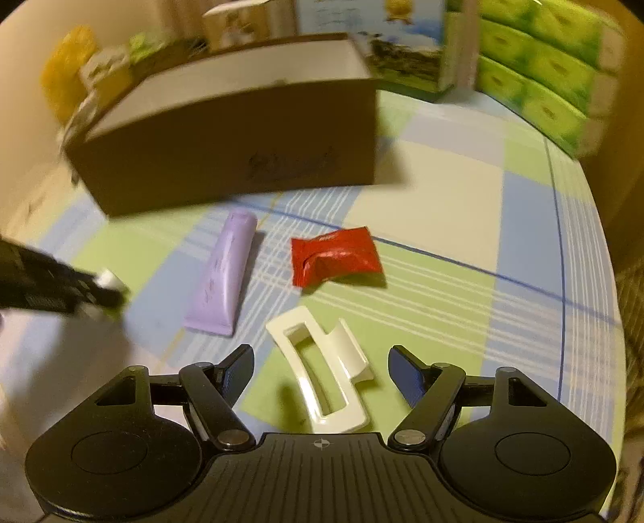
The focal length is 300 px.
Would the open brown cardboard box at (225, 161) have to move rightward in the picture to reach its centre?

Yes

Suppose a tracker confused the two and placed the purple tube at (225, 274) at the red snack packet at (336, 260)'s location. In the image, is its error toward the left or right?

Right

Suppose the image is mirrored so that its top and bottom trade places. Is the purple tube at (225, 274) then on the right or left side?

Left

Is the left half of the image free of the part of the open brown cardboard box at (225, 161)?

No

